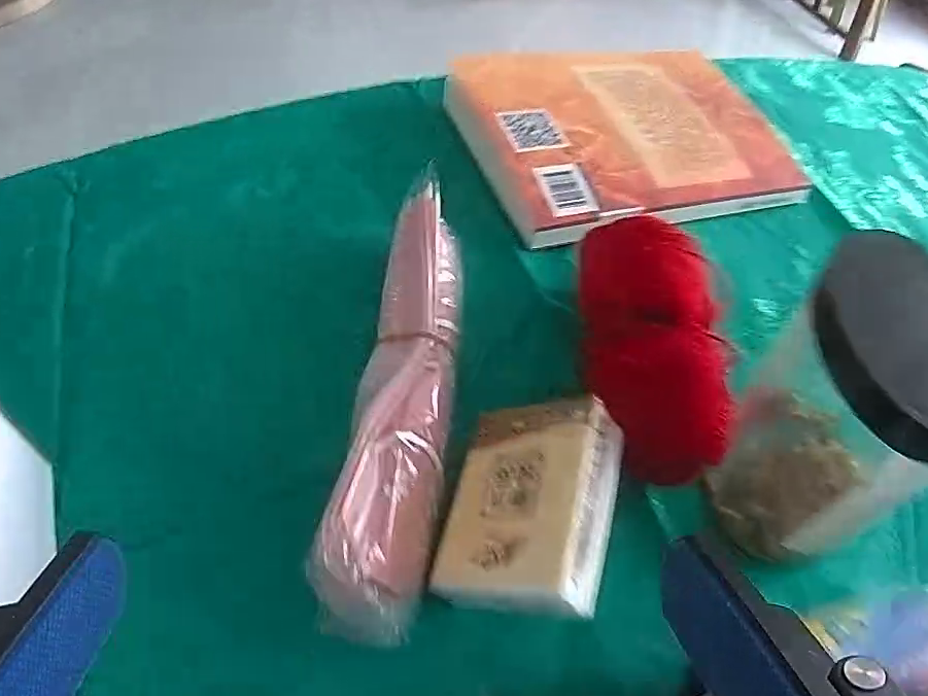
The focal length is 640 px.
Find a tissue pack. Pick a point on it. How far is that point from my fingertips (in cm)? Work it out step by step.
Where the fingertips would meet: pixel (389, 519), depth ≈ 13.1 cm
Tissue pack: pixel (530, 512), depth ≈ 20.7 cm
Ahead = object depth - fingertip depth = 20.7 - 13.1 = 7.6 cm
Right of the fingertips ≈ 4.8 cm
Down from the fingertips ≈ 1.8 cm
Total distance = √(ahead² + right² + down²) = √(7.6² + 4.8² + 1.8²) = 9.2 cm
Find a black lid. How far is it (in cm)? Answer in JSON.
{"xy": [855, 388], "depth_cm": 14.9}
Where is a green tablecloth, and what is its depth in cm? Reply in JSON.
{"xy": [196, 285], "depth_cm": 31.9}
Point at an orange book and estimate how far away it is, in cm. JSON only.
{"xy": [628, 141], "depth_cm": 34.3}
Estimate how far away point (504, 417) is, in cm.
24.0
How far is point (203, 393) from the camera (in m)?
0.283
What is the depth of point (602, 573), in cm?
23.1
